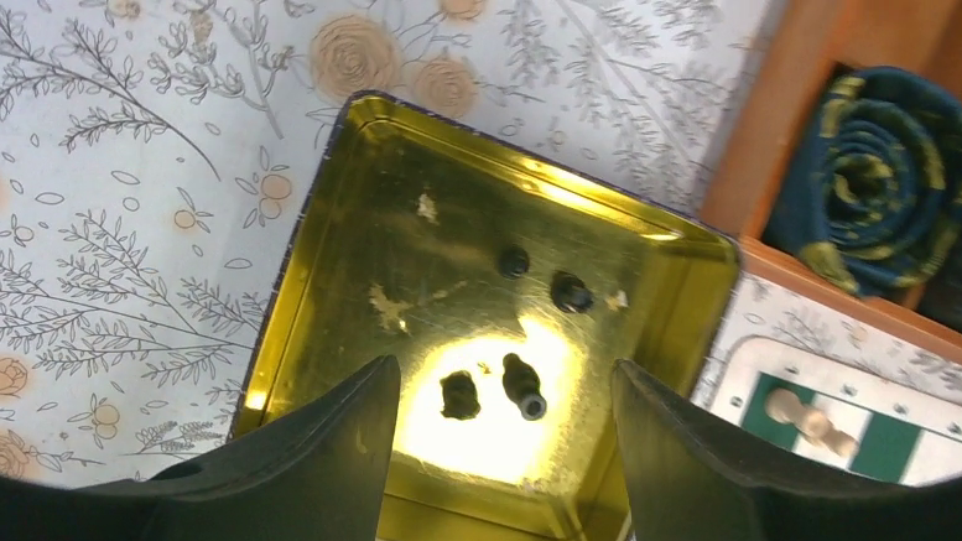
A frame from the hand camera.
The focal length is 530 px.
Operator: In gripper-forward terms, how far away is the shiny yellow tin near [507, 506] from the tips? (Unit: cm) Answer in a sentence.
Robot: Along where the gripper points, the separation between its tips and the shiny yellow tin is 1.2 cm.
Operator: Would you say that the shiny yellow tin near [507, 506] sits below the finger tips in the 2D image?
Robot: Yes.
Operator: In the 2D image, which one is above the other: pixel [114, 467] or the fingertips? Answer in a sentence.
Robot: In the 2D image, the fingertips are above pixel [114, 467].
